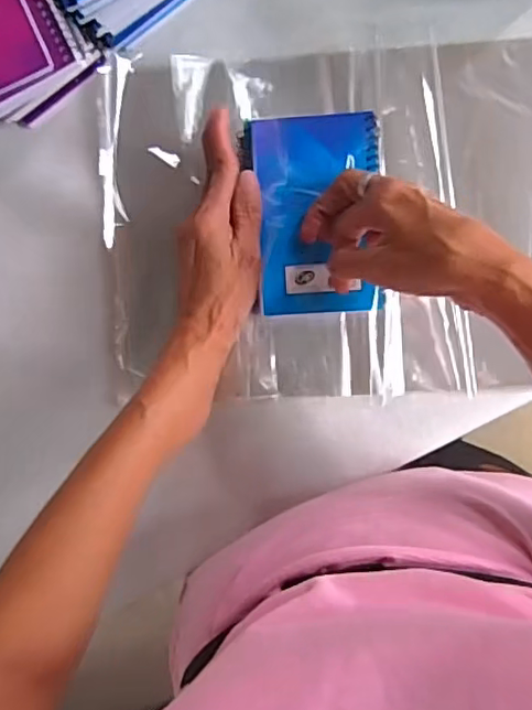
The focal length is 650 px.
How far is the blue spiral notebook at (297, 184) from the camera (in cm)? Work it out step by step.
Endpoints: (312, 116), (312, 315)
Real size ~ 13.4 cm
Apparent size = 315 - 116 = 199 px
Depth = focal length * real size / apparent size = 650 * 13.4 / 199 = 43.8 cm
